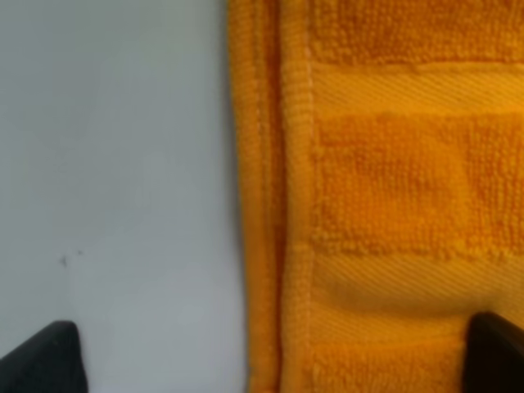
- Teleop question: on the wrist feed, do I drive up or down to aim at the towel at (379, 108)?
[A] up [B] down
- [A]
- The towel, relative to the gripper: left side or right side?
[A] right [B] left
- [A]
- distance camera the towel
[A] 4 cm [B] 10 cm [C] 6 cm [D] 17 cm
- [B]
